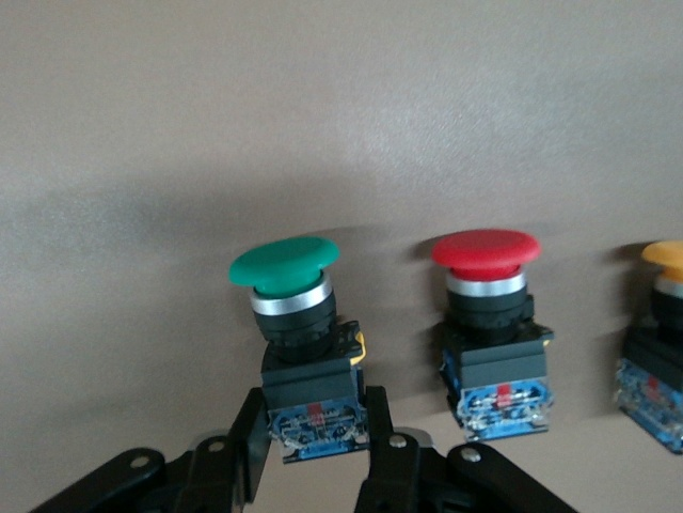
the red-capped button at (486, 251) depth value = 5.9 in.
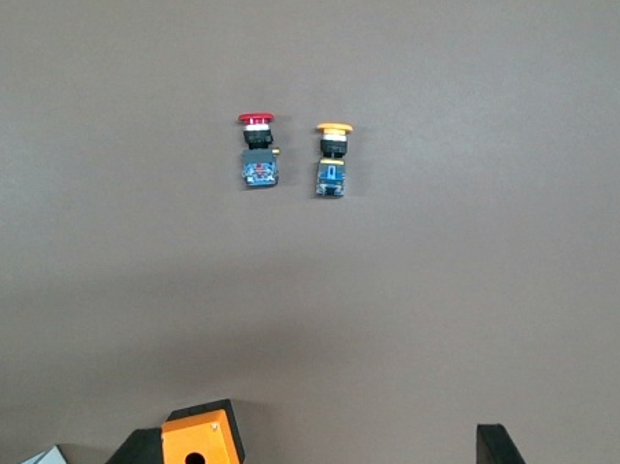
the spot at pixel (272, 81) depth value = 23.3 in.
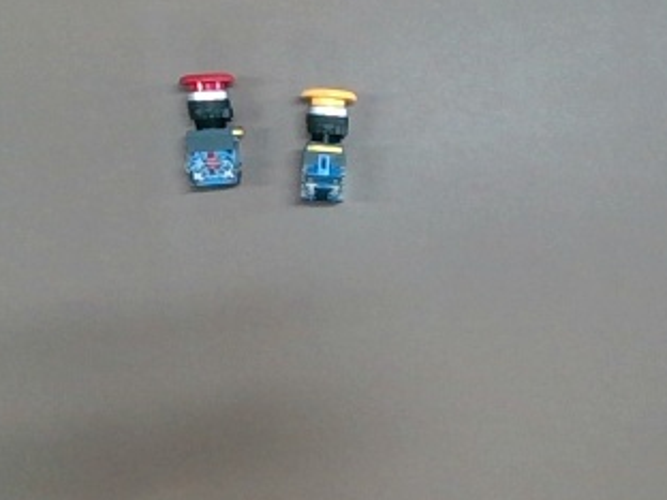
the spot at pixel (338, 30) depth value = 23.3 in.
